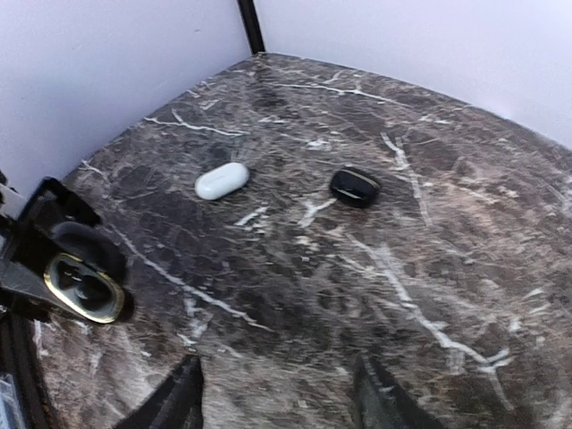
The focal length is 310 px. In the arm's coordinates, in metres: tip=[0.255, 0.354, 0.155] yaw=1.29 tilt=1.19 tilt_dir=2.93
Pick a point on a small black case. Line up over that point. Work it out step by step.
Small black case: at (352, 185)
Where the gripper would land: (311, 411)
Gap right in the picture ≈ 0.059 m
Gap up in the picture ≈ 0.212 m
Picture right, in the arm's axes = (cos(yaw), sin(yaw)) = (cos(1.29), sin(1.29)) = (0.277, 0.961)
Picture up, in the arm's axes = (-sin(yaw), cos(yaw)) = (-0.961, 0.277)
Move = gap right × picture right + gap up × picture up = 0.059 × (0.277, 0.961) + 0.212 × (-0.961, 0.277) = (-0.187, 0.115) m
Target = tip + move = (0.255, 0.354) + (-0.187, 0.115) = (0.068, 0.469) m
Distance to move = √((-0.187)² + 0.115²) = 0.220 m
Lined up to begin with (within 0.02 m)? 0.220 ≥ 0.02, so no
